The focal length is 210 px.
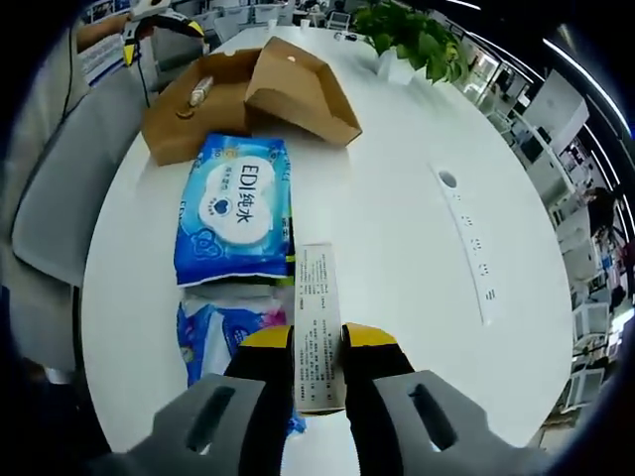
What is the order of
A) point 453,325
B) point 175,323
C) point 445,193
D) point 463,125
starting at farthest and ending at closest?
point 463,125
point 445,193
point 453,325
point 175,323

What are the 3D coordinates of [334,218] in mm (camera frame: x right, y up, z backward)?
(19, 18, -243)

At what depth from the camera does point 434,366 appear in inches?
7.00

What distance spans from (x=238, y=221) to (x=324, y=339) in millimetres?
128

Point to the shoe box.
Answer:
(248, 89)

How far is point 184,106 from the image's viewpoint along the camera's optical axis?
0.29 m

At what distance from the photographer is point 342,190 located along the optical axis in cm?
26.3

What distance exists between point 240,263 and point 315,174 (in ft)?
0.53

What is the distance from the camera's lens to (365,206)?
0.26 m

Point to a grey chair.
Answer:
(60, 208)

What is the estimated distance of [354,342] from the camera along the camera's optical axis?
8.7cm

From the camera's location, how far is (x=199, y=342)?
117 mm

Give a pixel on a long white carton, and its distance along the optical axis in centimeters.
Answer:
(317, 322), 11.3 centimeters

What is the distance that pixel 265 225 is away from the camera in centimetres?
18.5

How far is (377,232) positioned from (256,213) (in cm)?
14.1

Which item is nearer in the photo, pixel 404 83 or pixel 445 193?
pixel 445 193

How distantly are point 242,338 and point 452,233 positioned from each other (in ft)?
0.97

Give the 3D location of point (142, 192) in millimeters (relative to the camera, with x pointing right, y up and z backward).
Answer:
(-259, 61, -221)

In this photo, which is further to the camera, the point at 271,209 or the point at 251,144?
the point at 251,144

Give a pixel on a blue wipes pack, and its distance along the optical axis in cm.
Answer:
(236, 204), 18.7 cm

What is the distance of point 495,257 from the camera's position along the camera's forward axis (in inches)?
10.14
